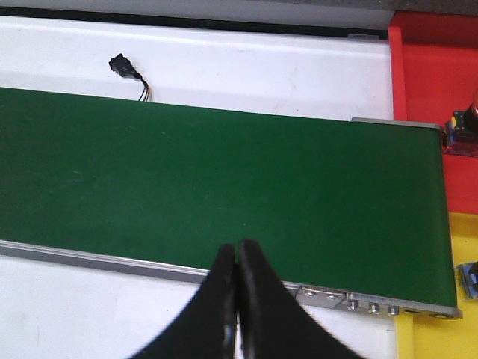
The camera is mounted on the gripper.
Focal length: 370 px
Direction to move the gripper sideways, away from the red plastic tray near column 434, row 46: left.
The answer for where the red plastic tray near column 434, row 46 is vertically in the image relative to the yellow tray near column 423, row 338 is up.
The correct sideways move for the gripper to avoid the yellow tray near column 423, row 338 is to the left.
